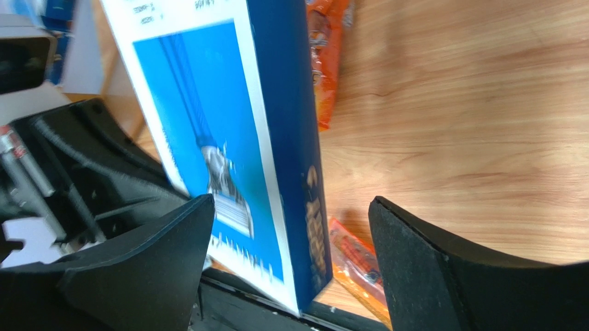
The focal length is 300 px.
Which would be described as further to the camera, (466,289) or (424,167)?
(424,167)

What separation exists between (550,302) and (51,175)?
0.240 m

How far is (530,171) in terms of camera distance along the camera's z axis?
0.227m

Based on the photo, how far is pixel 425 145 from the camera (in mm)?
276

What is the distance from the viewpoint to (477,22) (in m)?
0.236

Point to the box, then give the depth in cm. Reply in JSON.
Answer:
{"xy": [228, 138], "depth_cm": 14.5}

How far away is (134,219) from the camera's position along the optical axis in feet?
0.717

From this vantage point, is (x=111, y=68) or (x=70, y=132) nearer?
(x=70, y=132)

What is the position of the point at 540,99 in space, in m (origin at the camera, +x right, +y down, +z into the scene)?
(0.185, -0.048, 0.218)

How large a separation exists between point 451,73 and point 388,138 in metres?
0.079

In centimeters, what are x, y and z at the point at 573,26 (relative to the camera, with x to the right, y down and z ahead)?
(19.4, -9.5, 20.3)

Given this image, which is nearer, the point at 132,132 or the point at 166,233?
the point at 166,233

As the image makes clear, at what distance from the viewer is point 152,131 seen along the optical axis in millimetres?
198

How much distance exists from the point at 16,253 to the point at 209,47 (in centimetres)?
28.5

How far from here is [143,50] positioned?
16.5 cm

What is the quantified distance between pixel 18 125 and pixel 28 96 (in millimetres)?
30

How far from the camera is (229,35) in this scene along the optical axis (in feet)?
0.380

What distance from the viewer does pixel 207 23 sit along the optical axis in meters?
0.122
